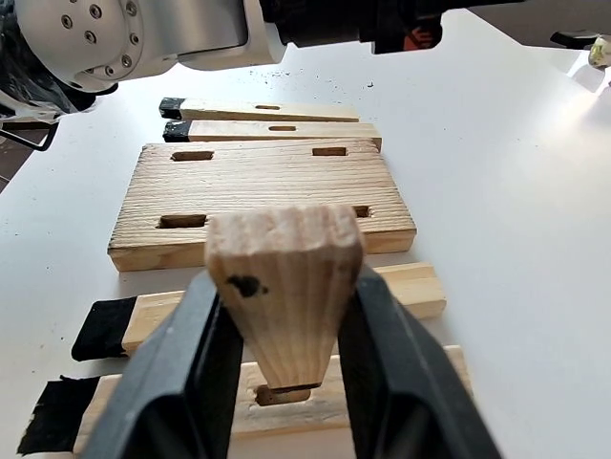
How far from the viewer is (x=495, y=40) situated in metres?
0.591

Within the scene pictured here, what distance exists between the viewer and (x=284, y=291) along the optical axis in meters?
0.066

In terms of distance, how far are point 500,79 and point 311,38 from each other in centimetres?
47.1

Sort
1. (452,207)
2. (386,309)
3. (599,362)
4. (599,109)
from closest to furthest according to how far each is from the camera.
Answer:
(386,309) → (599,362) → (452,207) → (599,109)

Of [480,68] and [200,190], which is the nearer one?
[200,190]

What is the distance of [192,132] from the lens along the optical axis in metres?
0.293

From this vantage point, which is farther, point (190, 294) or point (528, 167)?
point (528, 167)

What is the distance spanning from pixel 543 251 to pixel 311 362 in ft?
0.831

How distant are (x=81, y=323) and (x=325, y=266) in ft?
0.665

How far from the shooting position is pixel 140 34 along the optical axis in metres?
0.149

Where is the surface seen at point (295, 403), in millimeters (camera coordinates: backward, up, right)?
(-148, -80, -2)

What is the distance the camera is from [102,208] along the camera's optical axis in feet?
0.841

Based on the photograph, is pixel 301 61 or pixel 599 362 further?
pixel 301 61

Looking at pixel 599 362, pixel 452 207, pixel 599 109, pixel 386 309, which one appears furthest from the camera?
pixel 599 109

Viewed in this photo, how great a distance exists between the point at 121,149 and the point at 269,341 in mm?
316

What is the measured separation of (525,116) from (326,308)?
0.482 metres

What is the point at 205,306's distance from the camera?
0.069 metres

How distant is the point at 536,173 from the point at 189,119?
384 mm

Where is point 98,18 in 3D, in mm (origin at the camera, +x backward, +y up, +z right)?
(-142, 114, -100)

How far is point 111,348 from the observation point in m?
0.167

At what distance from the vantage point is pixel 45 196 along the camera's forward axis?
26.3cm

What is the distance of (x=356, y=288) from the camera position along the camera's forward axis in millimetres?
74

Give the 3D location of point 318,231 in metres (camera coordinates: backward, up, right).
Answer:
(-0.061, 0.003, 0.004)
